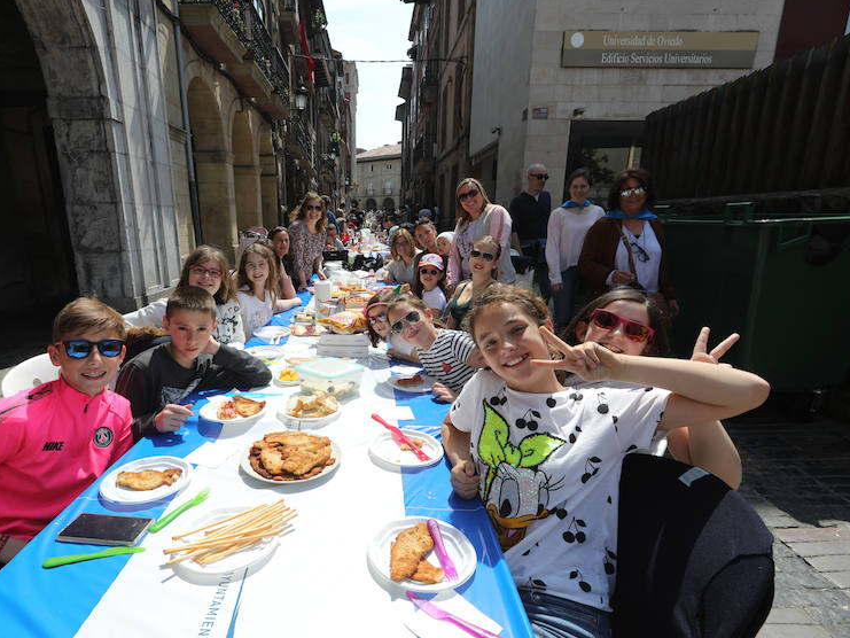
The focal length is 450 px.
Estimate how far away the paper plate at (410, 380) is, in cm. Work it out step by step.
Endpoints: (390, 385), (431, 381)
Real span ≈ 28.0 cm
Span in pixels = √((431 - 390)² + (385 - 381)²) = 41 px
Depth = focal length · real span / span in pixels = 450 · 28.0 / 41 = 307.3 cm
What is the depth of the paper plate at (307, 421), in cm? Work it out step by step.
Endpoints: (277, 414), (341, 411)
Real span ≈ 33.8 cm
Span in pixels = √((341 - 277)² + (414 - 411)²) = 64 px
Depth = focal length · real span / span in pixels = 450 · 33.8 / 64 = 237.7 cm
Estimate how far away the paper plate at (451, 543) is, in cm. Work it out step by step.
Endpoints: (366, 555), (477, 555)
Real span ≈ 35.7 cm
Span in pixels = 477 - 366 = 111 px
Depth = focal length · real span / span in pixels = 450 · 35.7 / 111 = 144.7 cm
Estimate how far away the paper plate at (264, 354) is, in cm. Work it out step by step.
Endpoints: (246, 351), (282, 351)
Real span ≈ 30.5 cm
Span in pixels = 282 - 246 = 36 px
Depth = focal length · real span / span in pixels = 450 · 30.5 / 36 = 381.2 cm
